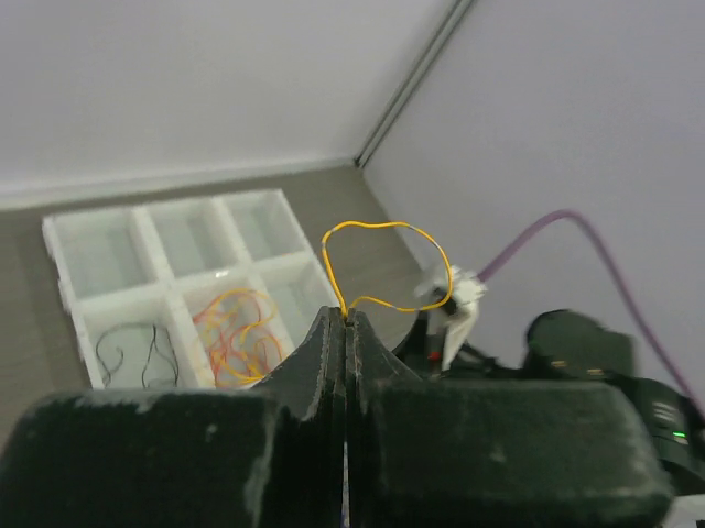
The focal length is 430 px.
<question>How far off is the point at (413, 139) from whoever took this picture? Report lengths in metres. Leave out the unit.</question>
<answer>0.944</answer>
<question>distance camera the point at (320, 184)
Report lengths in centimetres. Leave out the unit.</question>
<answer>99.4</answer>
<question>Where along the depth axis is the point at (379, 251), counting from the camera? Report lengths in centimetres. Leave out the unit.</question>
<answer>95.5</answer>
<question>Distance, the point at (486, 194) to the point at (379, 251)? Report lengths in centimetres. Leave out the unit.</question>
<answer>25.6</answer>
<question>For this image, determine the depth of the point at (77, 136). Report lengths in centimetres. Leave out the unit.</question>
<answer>63.1</answer>
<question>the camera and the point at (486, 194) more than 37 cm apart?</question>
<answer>Yes.</answer>
